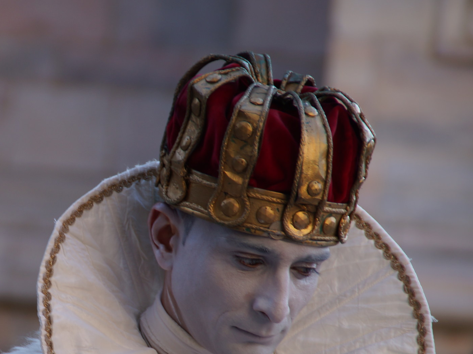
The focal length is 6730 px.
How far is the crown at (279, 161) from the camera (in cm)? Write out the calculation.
Opposite edges: (169, 114), (365, 177)
Actual span ≈ 20.2 cm
Span in the image = √((365 − 169)² + (177 − 114)²) = 206 px
Distance from the camera = focal length × actual span ÷ span in the image = 6730 × 20.2 ÷ 206 = 659.9 cm
